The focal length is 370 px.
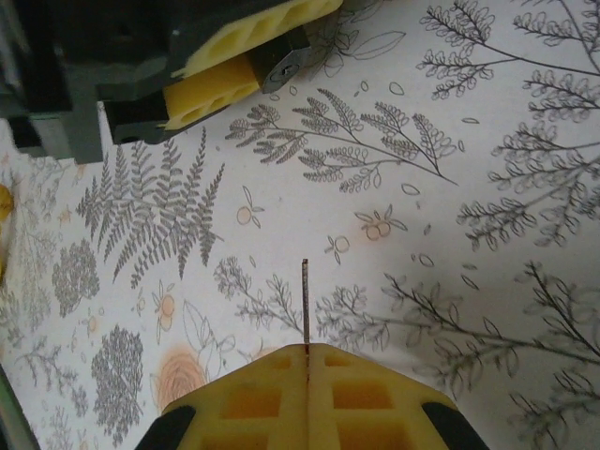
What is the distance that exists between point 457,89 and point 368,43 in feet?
0.14

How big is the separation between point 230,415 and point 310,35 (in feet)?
0.48

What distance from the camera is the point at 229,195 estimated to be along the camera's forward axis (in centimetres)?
17.2

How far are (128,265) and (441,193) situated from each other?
18.0 centimetres

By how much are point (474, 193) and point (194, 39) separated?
0.09 metres

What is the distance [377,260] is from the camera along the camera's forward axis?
0.405 feet

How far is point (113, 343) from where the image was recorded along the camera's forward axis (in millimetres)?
213

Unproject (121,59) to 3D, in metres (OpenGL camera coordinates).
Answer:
(-0.035, 0.032, -0.071)

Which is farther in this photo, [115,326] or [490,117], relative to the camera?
[115,326]

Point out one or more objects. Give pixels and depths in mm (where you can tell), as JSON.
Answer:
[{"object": "small dark padlock", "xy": [285, 62], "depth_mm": 118}, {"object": "flowered table", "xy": [487, 234], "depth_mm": 105}, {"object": "key", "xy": [306, 302]}]

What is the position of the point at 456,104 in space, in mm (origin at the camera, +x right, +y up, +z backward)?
(49, 38, -115)

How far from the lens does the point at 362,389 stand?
0.235 feet

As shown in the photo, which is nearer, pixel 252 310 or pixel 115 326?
pixel 252 310

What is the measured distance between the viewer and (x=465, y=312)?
4.15 inches

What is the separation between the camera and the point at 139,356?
0.20 meters

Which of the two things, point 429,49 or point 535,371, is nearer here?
point 535,371

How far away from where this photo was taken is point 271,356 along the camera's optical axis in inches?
3.28

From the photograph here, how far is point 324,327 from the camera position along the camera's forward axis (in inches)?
5.18
